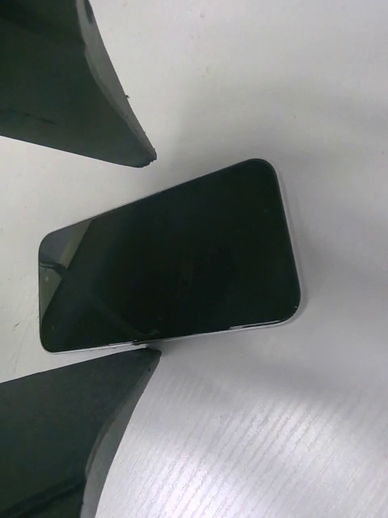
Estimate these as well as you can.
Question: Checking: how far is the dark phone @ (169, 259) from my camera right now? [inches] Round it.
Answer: 6in

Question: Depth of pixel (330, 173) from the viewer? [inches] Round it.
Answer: 5in

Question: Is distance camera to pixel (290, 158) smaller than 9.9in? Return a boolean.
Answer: True

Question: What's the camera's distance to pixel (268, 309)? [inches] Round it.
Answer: 5in

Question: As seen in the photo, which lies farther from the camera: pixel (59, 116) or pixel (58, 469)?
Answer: Pixel (59, 116)

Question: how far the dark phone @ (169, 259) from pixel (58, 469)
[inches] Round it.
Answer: 4in

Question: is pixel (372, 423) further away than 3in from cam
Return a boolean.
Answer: True

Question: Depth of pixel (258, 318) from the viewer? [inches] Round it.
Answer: 5in

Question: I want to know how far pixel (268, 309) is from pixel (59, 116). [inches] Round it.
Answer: 4in

